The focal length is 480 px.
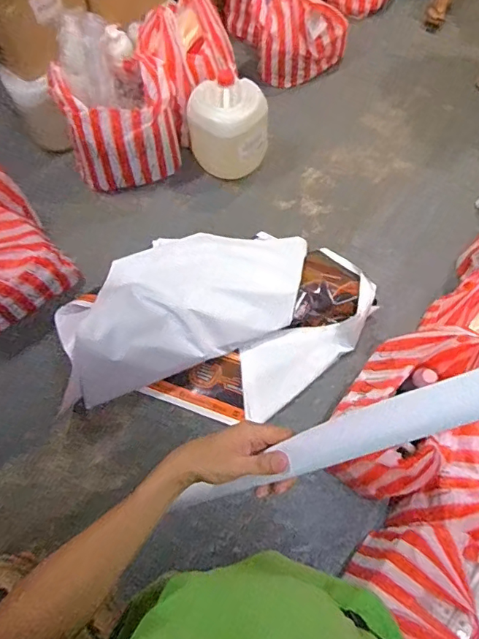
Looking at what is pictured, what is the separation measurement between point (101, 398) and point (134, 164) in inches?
37.32

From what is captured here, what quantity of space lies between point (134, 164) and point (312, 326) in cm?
97.0

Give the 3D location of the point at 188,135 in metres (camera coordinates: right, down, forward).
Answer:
(-0.214, -0.764, 1.978)

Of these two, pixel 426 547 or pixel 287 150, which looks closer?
pixel 426 547

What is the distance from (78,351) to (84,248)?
788mm

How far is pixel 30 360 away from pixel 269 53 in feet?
5.602

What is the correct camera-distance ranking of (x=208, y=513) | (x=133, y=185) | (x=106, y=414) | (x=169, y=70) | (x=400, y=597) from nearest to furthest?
(x=400, y=597), (x=208, y=513), (x=106, y=414), (x=169, y=70), (x=133, y=185)

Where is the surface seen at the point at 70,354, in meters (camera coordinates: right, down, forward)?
(-0.523, 0.107, 1.471)

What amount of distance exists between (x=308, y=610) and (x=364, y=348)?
1.427 m

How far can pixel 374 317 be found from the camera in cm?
175.6

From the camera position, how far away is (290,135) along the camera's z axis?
7.104ft

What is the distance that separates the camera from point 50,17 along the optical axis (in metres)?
1.810

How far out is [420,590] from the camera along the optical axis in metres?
1.099

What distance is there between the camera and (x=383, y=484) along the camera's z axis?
4.372ft

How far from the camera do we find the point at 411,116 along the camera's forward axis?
2212mm

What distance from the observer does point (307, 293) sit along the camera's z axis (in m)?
1.756

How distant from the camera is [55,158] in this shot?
2.239m

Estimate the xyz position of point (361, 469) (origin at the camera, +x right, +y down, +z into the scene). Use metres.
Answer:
(0.359, 0.443, 1.403)

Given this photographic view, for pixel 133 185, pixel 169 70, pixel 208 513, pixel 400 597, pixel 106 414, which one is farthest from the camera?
pixel 133 185

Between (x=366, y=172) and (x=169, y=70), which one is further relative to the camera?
(x=366, y=172)

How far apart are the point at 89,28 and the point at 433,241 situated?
4.803 feet

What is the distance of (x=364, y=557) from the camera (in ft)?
4.397
